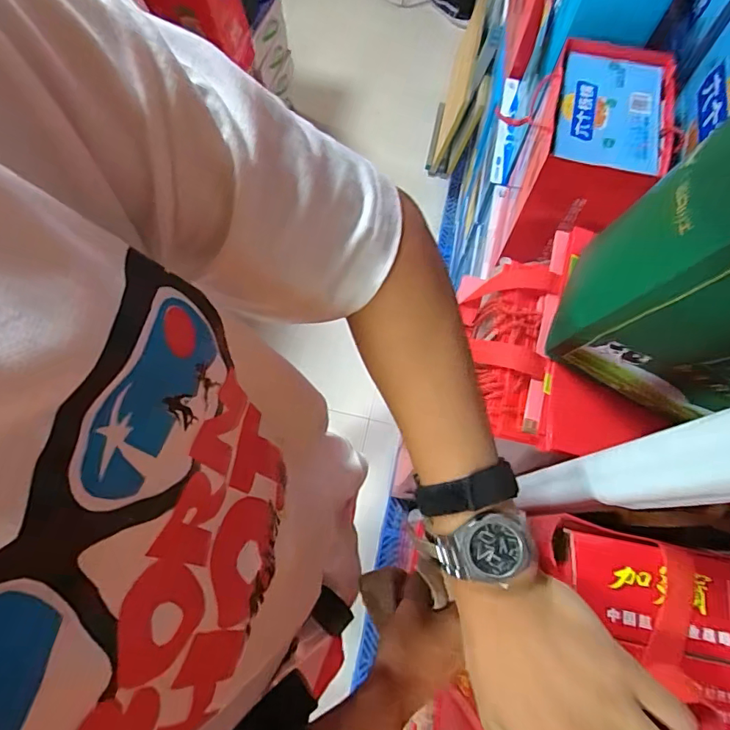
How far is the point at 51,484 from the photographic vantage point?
0.519 ft

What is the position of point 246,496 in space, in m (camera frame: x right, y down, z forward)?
(-0.075, 0.083, 0.298)

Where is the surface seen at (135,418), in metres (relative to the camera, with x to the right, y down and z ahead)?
(-0.092, 0.021, 0.187)

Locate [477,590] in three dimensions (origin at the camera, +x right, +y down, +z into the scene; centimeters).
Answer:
(7.1, 14.1, 29.9)

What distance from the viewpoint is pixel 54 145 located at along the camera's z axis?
0.170 metres

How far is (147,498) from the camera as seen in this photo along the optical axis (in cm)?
20.0

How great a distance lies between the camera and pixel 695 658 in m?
0.295

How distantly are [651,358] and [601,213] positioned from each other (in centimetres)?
30.4

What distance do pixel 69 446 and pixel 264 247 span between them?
0.131 meters

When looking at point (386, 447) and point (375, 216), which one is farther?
point (386, 447)

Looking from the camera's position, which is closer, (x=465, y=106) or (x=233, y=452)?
(x=233, y=452)

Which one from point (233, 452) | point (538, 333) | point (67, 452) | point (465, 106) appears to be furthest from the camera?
point (465, 106)

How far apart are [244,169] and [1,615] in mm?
198

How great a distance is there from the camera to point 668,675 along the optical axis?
28.7 centimetres

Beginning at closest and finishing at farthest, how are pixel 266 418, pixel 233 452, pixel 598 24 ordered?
pixel 233 452 < pixel 266 418 < pixel 598 24

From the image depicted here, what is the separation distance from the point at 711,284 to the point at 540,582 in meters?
0.237

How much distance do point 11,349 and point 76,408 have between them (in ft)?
0.108

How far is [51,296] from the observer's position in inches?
5.83

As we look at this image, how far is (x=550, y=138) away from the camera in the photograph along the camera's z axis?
24.40 inches

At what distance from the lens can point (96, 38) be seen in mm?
170

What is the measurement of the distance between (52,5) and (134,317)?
111 millimetres

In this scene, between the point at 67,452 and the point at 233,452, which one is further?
the point at 233,452

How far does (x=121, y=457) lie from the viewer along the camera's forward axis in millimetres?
183
